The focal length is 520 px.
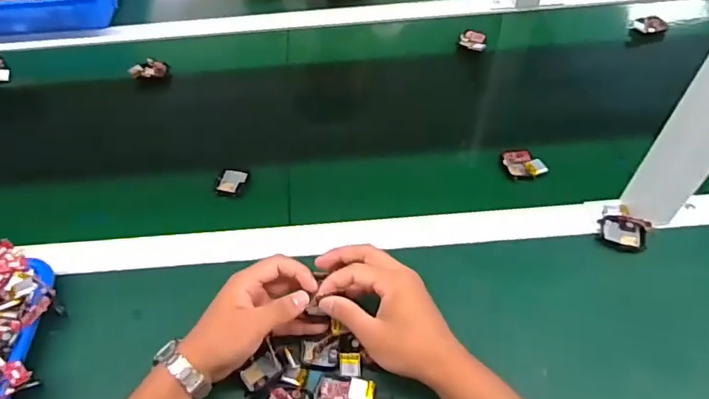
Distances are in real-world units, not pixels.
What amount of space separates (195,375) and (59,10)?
0.66 m

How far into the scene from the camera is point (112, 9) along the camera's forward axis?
82.6cm

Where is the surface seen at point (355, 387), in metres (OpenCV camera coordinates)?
(0.000, 0.166, 0.458)

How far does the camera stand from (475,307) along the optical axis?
53.6cm

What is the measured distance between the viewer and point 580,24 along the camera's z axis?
2.751 feet

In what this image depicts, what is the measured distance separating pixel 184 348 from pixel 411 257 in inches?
9.98

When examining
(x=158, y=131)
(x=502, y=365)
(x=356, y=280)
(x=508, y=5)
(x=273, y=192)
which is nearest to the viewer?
(x=356, y=280)

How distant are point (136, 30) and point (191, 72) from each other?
0.548 feet

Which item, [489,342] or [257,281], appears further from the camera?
[489,342]

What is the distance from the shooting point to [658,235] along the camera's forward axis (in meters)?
0.56

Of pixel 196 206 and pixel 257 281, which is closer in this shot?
pixel 257 281

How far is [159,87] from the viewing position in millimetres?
752

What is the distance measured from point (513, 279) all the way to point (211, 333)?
30.8 cm

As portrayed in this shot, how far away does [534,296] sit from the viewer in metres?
0.53

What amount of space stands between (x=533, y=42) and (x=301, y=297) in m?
0.66

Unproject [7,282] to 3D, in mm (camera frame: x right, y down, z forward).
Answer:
(-349, 84, 499)

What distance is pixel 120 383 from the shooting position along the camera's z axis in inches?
19.38

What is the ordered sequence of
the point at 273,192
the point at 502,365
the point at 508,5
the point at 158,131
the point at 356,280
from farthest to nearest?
1. the point at 508,5
2. the point at 158,131
3. the point at 273,192
4. the point at 502,365
5. the point at 356,280

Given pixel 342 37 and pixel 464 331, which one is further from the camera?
pixel 342 37

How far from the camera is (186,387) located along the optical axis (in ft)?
1.36

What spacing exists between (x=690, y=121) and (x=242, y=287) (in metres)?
0.42

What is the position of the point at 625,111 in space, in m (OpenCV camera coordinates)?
(0.435, -0.142, 0.870)

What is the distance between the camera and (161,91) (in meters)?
0.75
